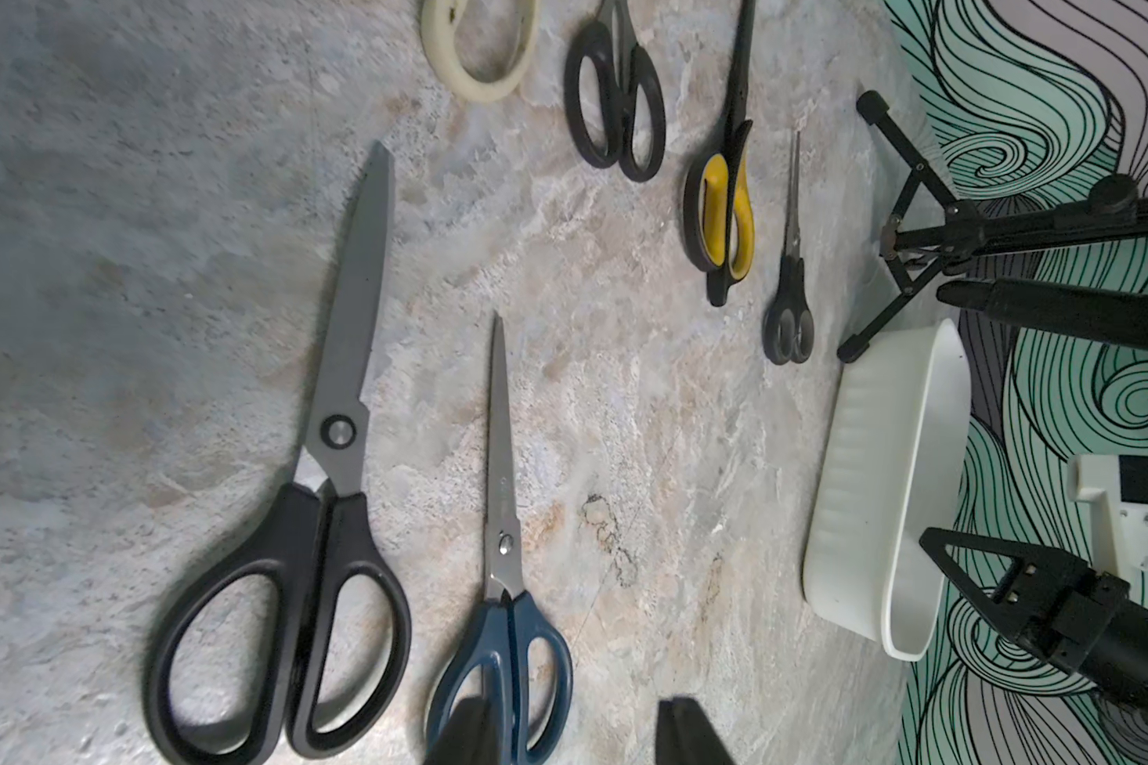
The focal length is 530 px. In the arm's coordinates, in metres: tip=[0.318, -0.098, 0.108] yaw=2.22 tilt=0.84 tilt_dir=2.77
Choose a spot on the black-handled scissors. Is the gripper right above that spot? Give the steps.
Black-handled scissors: at (308, 549)
Going straight down, the gripper lands at: (368, 586)
Offset right in the image ≈ -0.016 m
Offset up in the image ≈ 0.015 m
Image right, in the arm's axes = (cos(yaw), sin(yaw)) = (cos(2.22), sin(2.22)) = (-0.605, 0.797)
Image up, in the arm's axes = (-sin(yaw), cos(yaw)) = (-0.797, -0.605)
Move = offset right × image right + offset up × image up = -0.016 × (-0.605, 0.797) + 0.015 × (-0.797, -0.605) = (-0.002, -0.022) m
Goal = tip + move = (0.318, -0.098) + (-0.002, -0.022) = (0.316, -0.120) m
Length of the move = √((-0.002)² + (-0.022)²) = 0.022 m
Lined up (within 0.02 m)? 0.022 ≥ 0.02, so no
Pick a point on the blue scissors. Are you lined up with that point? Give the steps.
Blue scissors: at (506, 624)
Going straight down, the gripper lands at: (368, 586)
Offset right in the image ≈ 0.054 m
Offset up in the image ≈ -0.028 m
Image right, in the arm's axes = (cos(yaw), sin(yaw)) = (cos(2.22), sin(2.22)) = (-0.605, 0.797)
Image up, in the arm's axes = (-sin(yaw), cos(yaw)) = (-0.797, -0.605)
Move = offset right × image right + offset up × image up = 0.054 × (-0.605, 0.797) + (-0.028) × (-0.797, -0.605) = (-0.010, 0.060) m
Goal = tip + move = (0.318, -0.098) + (-0.010, 0.060) = (0.308, -0.038) m
Length of the move = √((-0.010)² + 0.060²) = 0.061 m
Lined up (within 0.02 m)? 0.061 ≥ 0.02, so no
